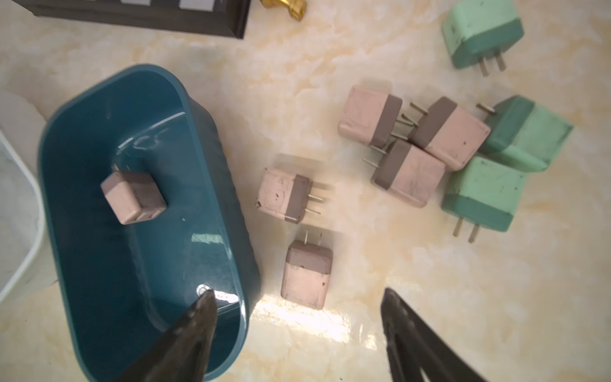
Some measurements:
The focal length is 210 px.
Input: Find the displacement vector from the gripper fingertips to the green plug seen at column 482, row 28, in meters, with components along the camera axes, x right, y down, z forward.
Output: [0.149, -0.172, 0.080]
